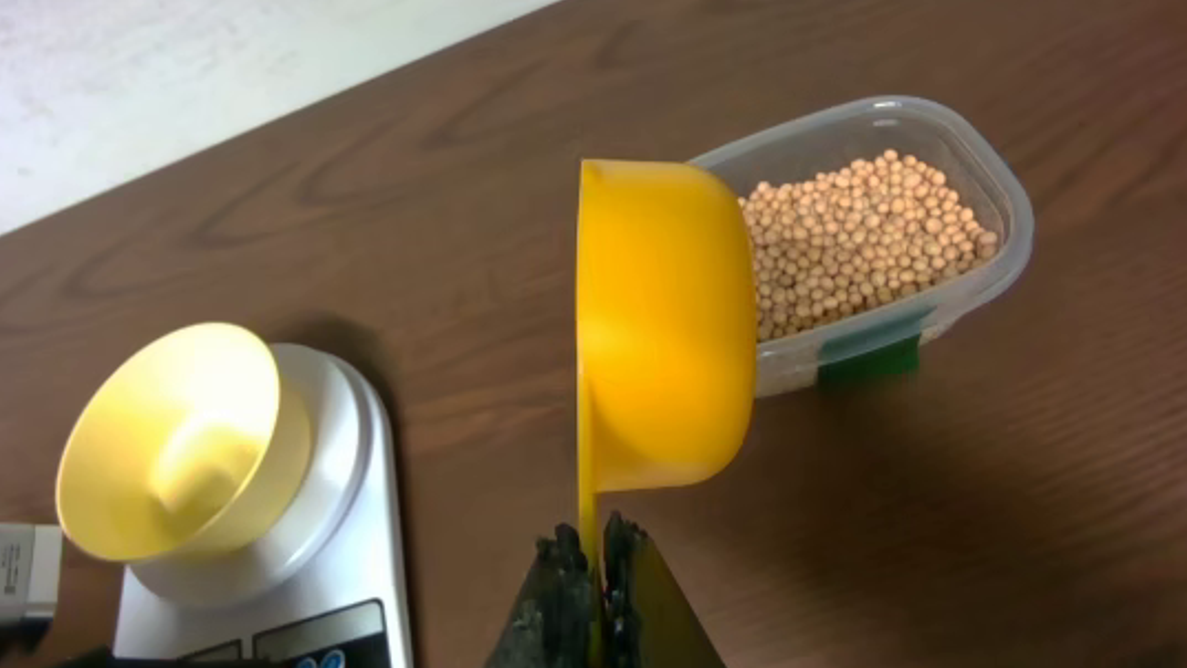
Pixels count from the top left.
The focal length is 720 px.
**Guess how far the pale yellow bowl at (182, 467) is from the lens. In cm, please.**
36.6 cm.

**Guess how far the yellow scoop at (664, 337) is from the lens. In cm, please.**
9.5 cm.

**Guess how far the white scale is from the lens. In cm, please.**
33.3 cm.

